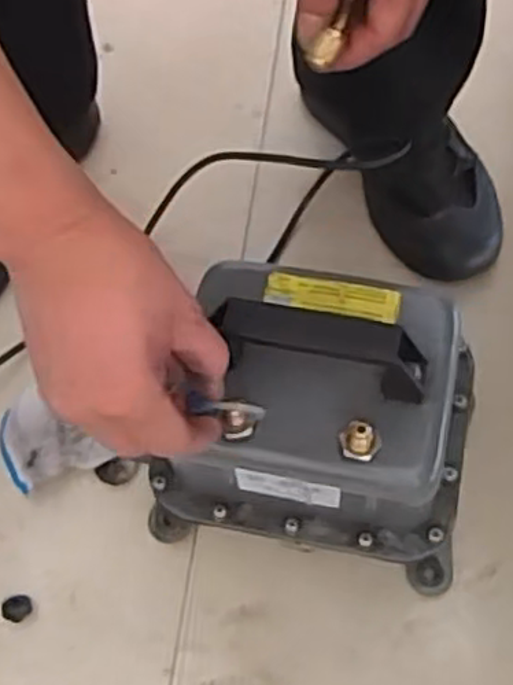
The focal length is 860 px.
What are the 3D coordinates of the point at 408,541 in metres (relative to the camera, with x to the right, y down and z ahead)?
(0.092, 0.120, 0.518)

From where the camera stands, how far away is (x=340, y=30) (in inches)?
16.37

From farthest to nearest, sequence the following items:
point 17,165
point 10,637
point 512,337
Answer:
1. point 512,337
2. point 10,637
3. point 17,165

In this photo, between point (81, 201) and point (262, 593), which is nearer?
point (81, 201)

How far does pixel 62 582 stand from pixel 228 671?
13.3 cm

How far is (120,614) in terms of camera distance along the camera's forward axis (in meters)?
0.614

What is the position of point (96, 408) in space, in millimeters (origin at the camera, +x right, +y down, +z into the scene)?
(-67, 28, 371)

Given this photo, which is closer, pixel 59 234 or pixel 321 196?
pixel 59 234

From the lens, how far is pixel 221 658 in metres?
0.596

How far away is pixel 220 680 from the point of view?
1.937 feet

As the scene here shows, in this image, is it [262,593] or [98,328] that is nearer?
[98,328]

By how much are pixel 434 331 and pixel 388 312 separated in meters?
0.029

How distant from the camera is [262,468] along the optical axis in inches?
18.86

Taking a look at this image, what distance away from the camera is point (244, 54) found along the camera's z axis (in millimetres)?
837

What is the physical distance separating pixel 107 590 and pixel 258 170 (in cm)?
37.8

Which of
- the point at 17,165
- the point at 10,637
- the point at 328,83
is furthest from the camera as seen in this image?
the point at 328,83

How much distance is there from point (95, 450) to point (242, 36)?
0.441 m

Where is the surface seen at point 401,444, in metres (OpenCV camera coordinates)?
(0.080, 0.056, 0.475)

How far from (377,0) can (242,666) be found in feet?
1.417

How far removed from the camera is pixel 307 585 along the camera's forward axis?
60.9 centimetres

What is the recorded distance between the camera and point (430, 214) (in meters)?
0.683

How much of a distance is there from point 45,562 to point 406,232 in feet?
1.256

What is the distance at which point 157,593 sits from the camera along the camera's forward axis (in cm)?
61.9
